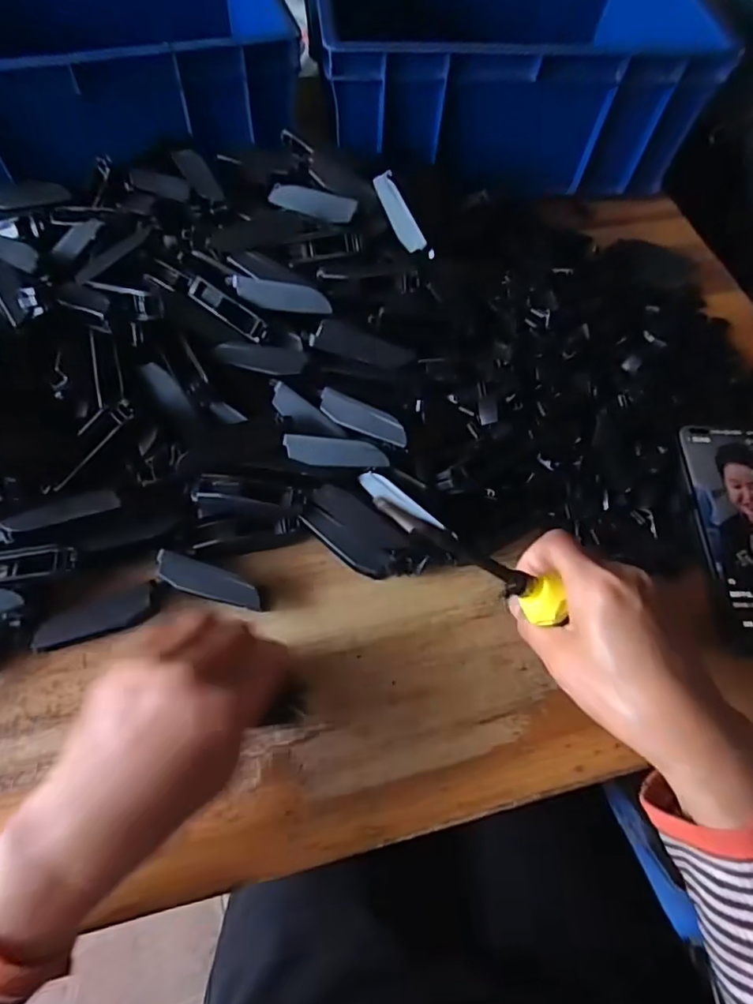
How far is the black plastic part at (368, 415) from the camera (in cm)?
34.3
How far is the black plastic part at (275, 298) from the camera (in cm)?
36.3
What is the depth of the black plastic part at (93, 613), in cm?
31.1
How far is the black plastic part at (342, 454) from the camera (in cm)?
33.6
